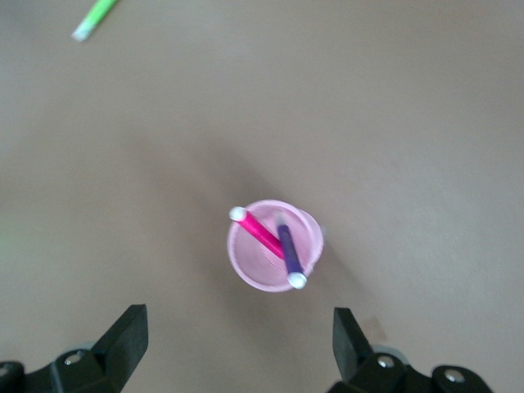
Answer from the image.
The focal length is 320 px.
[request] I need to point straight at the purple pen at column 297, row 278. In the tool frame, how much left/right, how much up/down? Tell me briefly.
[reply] Move 1.6 inches right and 1.0 inches down.
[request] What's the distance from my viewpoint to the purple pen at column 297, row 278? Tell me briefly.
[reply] Looks like 11.1 inches.
